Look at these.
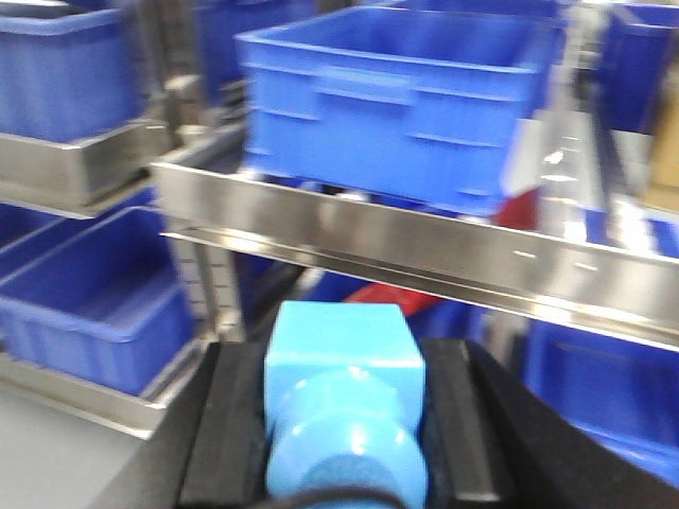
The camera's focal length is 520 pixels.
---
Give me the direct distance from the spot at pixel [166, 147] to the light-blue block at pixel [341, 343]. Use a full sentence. The spot at pixel [166, 147] and the light-blue block at pixel [341, 343] are 86.0 cm apart.
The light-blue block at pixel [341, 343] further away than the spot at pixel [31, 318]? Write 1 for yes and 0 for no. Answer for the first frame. 0
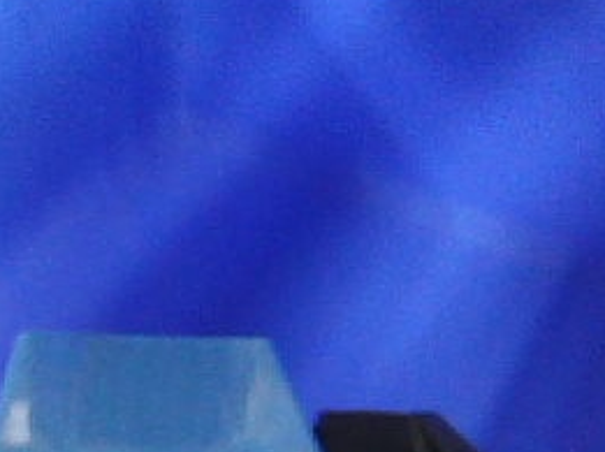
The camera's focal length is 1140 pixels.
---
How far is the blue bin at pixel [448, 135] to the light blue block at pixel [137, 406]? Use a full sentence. The straight-line distance between the blue bin at pixel [448, 135] and the light blue block at pixel [137, 406] is 46.7 cm.
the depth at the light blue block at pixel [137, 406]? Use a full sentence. The z-distance from the camera to the light blue block at pixel [137, 406] is 10.4 cm.
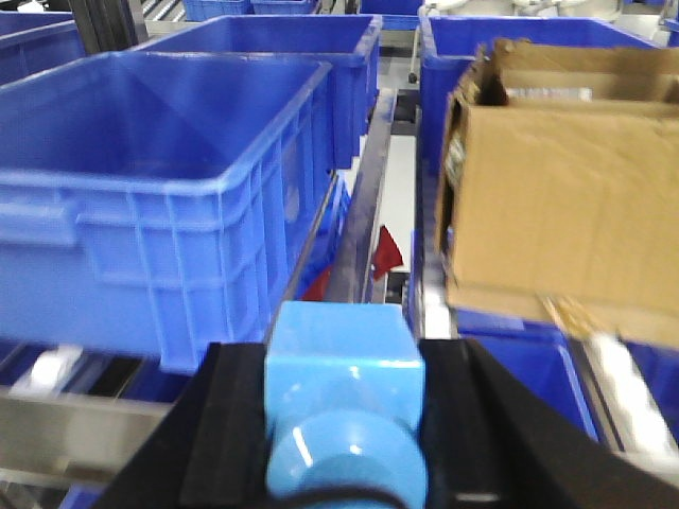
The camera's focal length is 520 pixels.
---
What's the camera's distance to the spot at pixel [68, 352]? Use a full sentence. Seen from the camera, the spot at pixel [68, 352] lies at a depth of 43.7 cm.
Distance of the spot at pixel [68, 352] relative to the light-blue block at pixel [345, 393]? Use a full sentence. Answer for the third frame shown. The distance from the light-blue block at pixel [345, 393] to the spot at pixel [68, 352] is 41.0 cm.
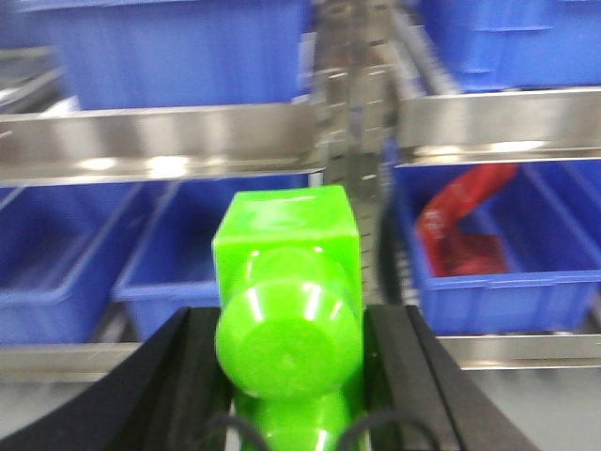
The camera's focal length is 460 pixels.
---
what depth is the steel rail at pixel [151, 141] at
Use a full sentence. Measured from the camera, the steel rail at pixel [151, 141] is 66.8 cm away.
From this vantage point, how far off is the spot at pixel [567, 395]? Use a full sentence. The spot at pixel [567, 395] lies at roughly 119.7 cm from the camera.
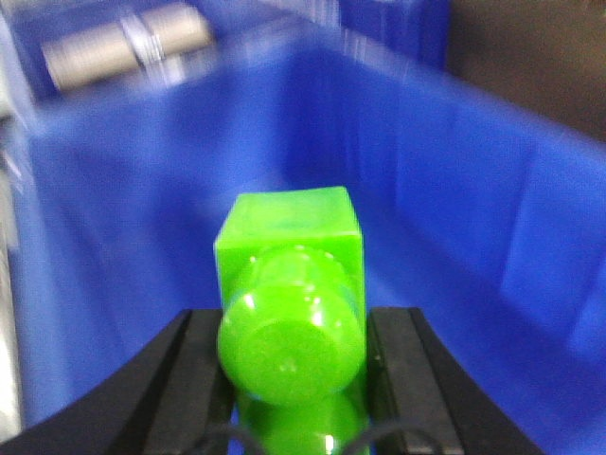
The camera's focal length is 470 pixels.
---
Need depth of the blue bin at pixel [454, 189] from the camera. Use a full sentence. Seen from the camera, the blue bin at pixel [454, 189] lies at a depth of 39.6 cm.
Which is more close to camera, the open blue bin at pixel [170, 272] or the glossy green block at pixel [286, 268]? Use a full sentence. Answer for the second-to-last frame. Measured from the camera, the closer of the open blue bin at pixel [170, 272] and the glossy green block at pixel [286, 268] is the glossy green block.
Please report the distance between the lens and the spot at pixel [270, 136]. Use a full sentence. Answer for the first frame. The camera's distance to the spot at pixel [270, 136] comes out to 68.6 cm.
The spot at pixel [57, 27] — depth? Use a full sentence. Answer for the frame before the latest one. The spot at pixel [57, 27] sits 60.6 cm from the camera.
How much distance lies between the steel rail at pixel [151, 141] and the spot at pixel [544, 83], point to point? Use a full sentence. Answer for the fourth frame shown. The real-world distance between the steel rail at pixel [151, 141] and the spot at pixel [544, 83] is approximately 56.5 cm.
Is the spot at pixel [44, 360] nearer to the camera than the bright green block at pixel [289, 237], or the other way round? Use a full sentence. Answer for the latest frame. Looking at the bright green block at pixel [289, 237] and the spot at pixel [44, 360], what sits nearer the lens is the bright green block at pixel [289, 237].
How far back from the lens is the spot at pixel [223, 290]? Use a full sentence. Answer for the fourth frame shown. Seen from the camera, the spot at pixel [223, 290] lies at a depth of 10.4 cm.
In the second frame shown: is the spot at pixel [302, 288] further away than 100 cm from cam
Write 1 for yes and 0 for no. 0
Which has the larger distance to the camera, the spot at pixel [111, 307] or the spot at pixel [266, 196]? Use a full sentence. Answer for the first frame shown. As for the spot at pixel [111, 307] and the spot at pixel [266, 196], the farther away is the spot at pixel [111, 307].
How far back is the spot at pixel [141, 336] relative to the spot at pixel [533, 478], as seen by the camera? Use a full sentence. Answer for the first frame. Depth-wise, the spot at pixel [141, 336] exceeds the spot at pixel [533, 478] by 87.8 cm.
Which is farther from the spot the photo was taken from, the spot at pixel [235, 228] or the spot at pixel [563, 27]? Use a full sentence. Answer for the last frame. Looking at the spot at pixel [235, 228] and the spot at pixel [563, 27], the one further back is the spot at pixel [563, 27].
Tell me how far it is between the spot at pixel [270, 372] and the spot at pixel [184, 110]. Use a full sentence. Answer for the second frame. Taking depth into account, the spot at pixel [270, 372] and the spot at pixel [184, 110] are 51.2 cm apart.
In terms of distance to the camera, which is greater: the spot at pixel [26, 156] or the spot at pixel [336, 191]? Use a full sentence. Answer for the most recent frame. Of the spot at pixel [26, 156] and the spot at pixel [336, 191], the one farther from the camera is the spot at pixel [26, 156].
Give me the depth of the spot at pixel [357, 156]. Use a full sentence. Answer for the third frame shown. The distance from the camera to the spot at pixel [357, 156] is 79.6 cm.
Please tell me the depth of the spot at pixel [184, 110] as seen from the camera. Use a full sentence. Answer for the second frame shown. From the look of it, the spot at pixel [184, 110] is 61.9 cm from the camera.
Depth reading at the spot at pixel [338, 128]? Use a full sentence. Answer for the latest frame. The camera sees the spot at pixel [338, 128] at a depth of 53.8 cm.
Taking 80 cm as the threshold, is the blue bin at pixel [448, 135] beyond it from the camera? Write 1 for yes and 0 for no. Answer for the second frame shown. 0
